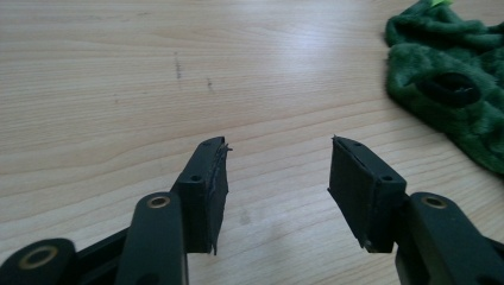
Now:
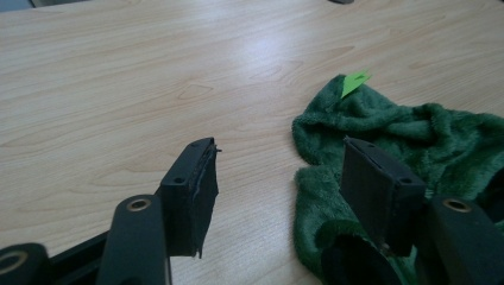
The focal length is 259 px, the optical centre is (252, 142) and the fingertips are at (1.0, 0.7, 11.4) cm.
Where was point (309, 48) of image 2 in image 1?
out of view
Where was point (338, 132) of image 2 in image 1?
[422, 34]
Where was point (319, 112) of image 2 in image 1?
[410, 14]
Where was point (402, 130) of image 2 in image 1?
[477, 38]
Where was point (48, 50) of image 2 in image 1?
out of view
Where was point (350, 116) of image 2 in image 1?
[436, 20]
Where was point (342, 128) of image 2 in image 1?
[429, 29]
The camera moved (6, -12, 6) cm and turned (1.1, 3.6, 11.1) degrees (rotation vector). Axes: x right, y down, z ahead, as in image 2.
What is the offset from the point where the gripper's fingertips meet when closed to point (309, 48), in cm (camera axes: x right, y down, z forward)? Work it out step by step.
In image 1: out of view, so can't triangulate
Depth ≈ 27.8 cm
Right of the camera = (x − centre x) × depth / focal length = (309 − 252) × 27.8 / 259 = 6.1 cm
Down from the camera = (y − centre y) × depth / focal length = (48 − 142) × 27.8 / 259 = -10.1 cm
Offset = (right, down, depth) − fingertips = (6.1, -10.1, 27.8) − (1.0, 0.7, 11.4) = (5.1, -10.8, 16.4) cm
Would the fingertips close on that exact spot? no
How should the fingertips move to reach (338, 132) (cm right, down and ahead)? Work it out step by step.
In image 1: (422, 34)
Lens distortion: small
Corrected for the turn = (422, 34) rotated by (-1.1, -3.6, -11.1) degrees = (376, 16)
Parallax in y = 16 − 132 = -116 px
Pixels from centre = 16 − 142 = -126 px
Depth = (focal length × move down − pixels from centre × move ahead) / parallax = (259 × (-12) − (-126) × 6) / (-116) = (-3108 − (-756)) / (-116) = -2352 / (-116) = 20.3 cm
Right of the camera = (x − centre x) × depth / focal length = (338 − 252) × 20.3 / 259 = 6.7 cm
Down from the camera = (y − centre y) × depth / focal length = (132 − 142) × 20.3 / 259 = -0.8 cm
Offset = (right, down, depth) − fingertips = (6.7, -0.8, 20.3) − (1.0, 0.7, 11.4) = (5.7, -1.5, 8.9) cm
Would the fingertips close on that exact spot? no
